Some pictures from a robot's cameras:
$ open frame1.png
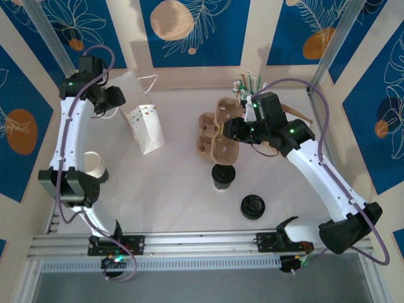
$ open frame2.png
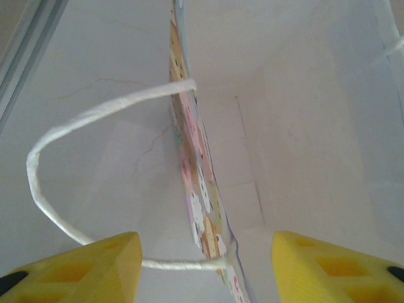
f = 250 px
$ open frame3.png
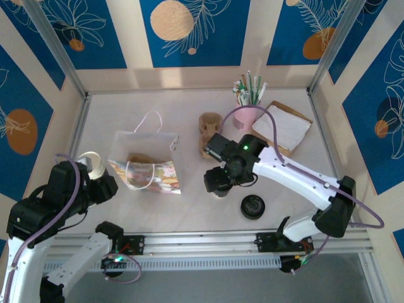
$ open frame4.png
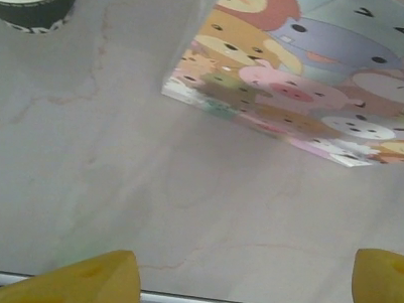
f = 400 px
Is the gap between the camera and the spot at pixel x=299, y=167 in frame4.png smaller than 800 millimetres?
Yes.
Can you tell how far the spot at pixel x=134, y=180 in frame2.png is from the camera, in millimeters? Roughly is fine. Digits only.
361
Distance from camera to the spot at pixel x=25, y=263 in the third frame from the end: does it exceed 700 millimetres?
No.
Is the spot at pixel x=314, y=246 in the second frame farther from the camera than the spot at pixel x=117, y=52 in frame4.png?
No.
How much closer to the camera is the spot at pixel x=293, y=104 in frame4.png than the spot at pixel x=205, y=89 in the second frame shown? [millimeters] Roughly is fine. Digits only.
139
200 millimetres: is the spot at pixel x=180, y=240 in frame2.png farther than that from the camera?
Yes.
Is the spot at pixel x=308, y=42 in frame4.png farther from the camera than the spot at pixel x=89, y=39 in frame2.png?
No.
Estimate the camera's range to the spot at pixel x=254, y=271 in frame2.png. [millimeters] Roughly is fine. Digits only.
376
